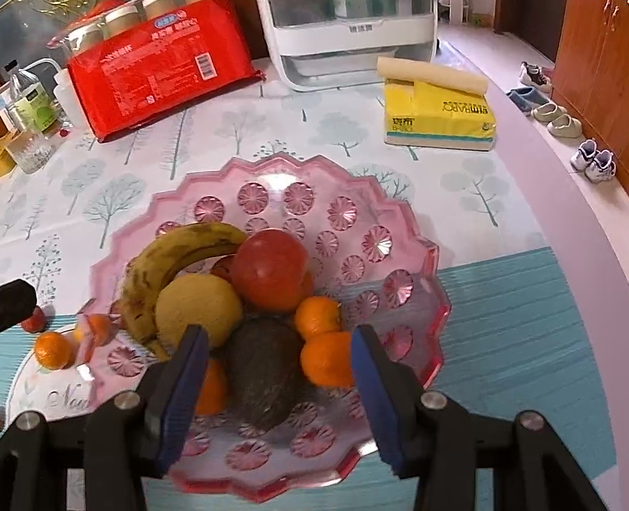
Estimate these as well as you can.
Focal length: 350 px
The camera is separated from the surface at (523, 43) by 2.140 m.
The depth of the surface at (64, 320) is 0.307 m.
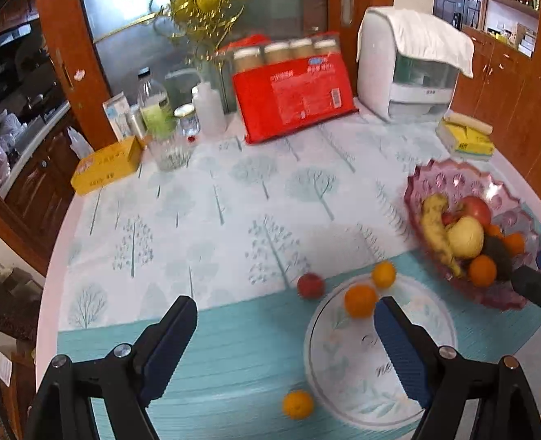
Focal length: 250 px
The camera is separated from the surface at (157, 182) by 0.476 m.
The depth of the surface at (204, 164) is 0.494 m.
